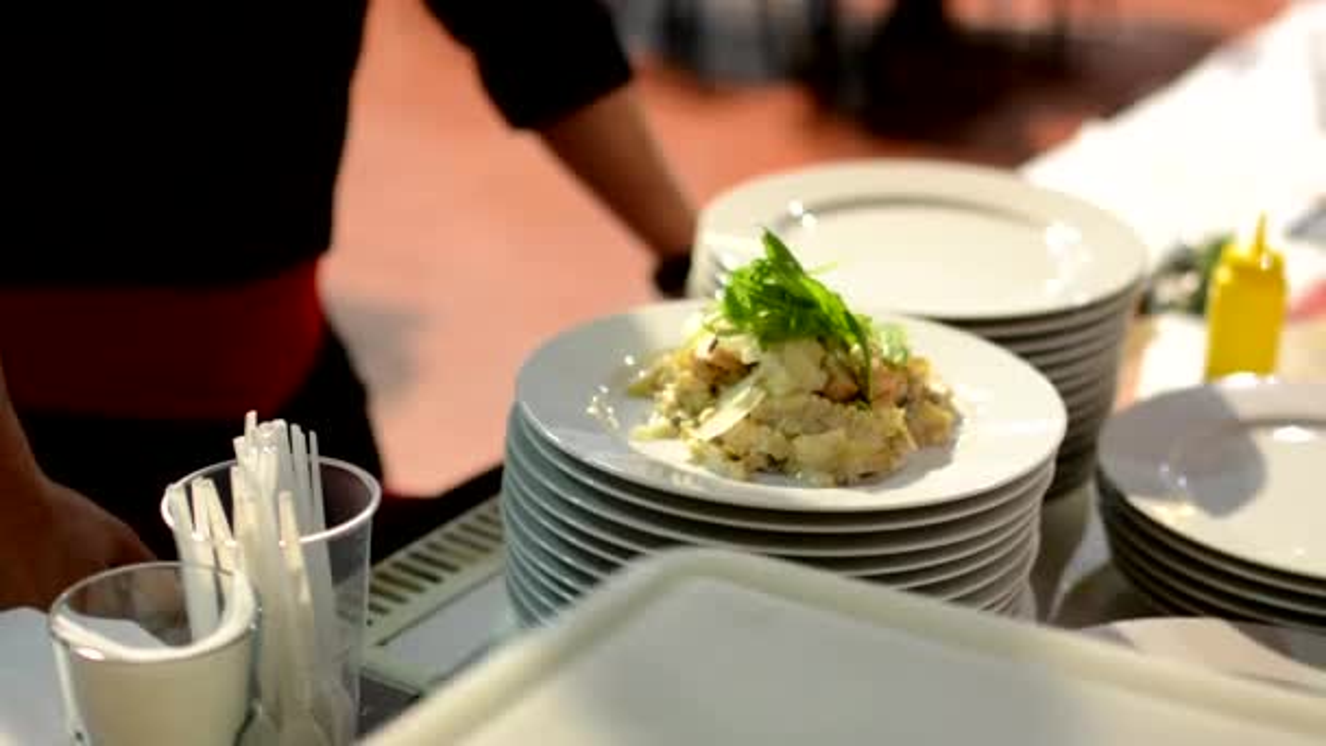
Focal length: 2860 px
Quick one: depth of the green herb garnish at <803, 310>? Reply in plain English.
From where the picture was taken, the green herb garnish at <803, 310> is about 1.52 m away.

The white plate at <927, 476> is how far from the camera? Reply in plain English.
The estimated depth of the white plate at <927, 476> from the camera is 1.50 m.

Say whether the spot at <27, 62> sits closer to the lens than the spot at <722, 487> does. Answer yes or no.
No

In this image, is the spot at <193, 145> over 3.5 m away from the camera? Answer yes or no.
No

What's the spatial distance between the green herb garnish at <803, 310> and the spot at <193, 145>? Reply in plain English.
Straight-line distance, the green herb garnish at <803, 310> to the spot at <193, 145>: 0.53 m.

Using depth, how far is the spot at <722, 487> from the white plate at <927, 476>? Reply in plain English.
The actual distance between the spot at <722, 487> and the white plate at <927, 476> is close to 0.12 m.

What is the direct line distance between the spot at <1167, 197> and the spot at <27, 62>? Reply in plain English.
The vector from the spot at <1167, 197> to the spot at <27, 62> has a length of 0.94 m.

